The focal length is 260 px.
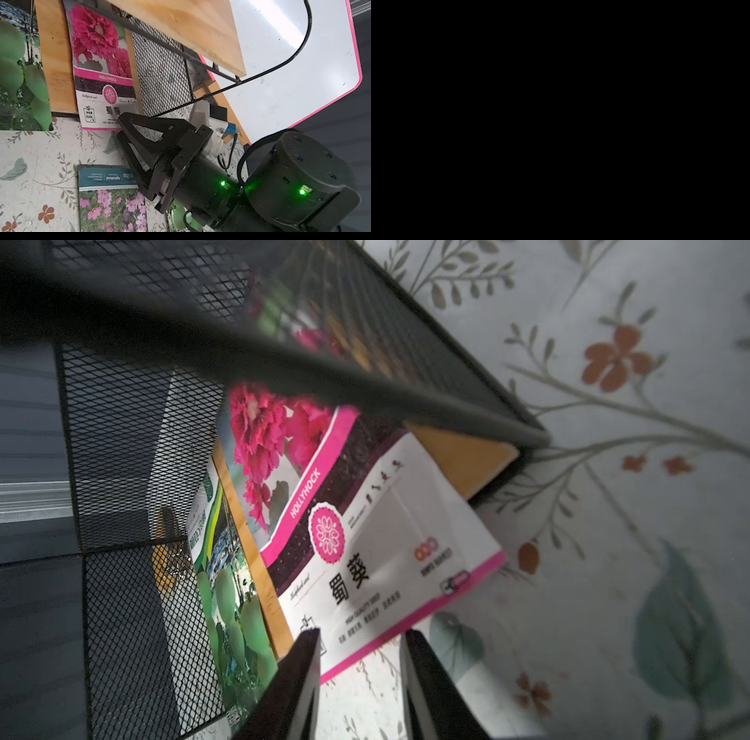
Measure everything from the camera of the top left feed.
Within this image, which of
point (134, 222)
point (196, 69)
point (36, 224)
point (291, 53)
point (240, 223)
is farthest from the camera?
point (196, 69)

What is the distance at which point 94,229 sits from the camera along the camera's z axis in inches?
10.36

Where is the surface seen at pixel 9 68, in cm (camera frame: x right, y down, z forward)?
(-15.7, -4.0, 21.4)

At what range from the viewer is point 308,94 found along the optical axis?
25.58 inches

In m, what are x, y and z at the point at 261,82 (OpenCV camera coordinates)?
(0.158, -0.066, 0.605)

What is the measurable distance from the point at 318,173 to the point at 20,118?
0.250m

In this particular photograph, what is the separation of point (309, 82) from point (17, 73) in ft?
1.939

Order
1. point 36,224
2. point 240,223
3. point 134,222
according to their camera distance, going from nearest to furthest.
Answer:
point 36,224, point 240,223, point 134,222

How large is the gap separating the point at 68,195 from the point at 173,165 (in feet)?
0.380

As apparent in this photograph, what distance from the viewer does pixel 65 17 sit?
11.68 inches

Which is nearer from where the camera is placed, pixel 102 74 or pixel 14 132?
pixel 14 132

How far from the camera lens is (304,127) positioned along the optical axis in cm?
81.9

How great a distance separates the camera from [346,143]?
0.759 meters

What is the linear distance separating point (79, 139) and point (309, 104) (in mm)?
560

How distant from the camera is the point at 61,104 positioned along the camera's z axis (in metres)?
0.262

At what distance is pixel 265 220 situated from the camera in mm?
239

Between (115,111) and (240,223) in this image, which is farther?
(115,111)

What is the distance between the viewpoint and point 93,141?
0.992 feet

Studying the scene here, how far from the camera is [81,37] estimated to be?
0.308 meters

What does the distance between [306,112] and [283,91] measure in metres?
0.094

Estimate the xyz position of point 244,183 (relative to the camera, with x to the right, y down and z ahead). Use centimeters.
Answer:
(5.8, 6.6, 27.2)

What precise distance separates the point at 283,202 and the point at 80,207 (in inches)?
7.76

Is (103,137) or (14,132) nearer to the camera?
(14,132)
